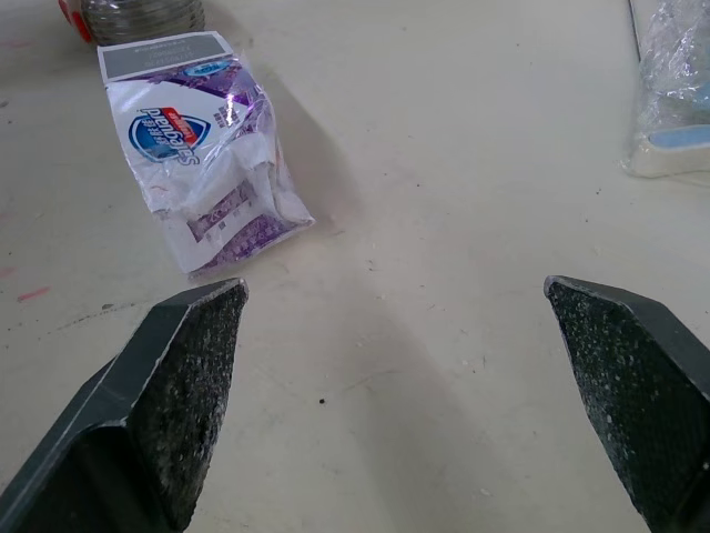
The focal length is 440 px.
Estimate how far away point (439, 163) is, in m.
0.21
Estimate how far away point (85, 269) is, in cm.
16.9
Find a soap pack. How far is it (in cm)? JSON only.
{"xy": [201, 157], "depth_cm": 16.2}
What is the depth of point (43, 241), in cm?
17.9
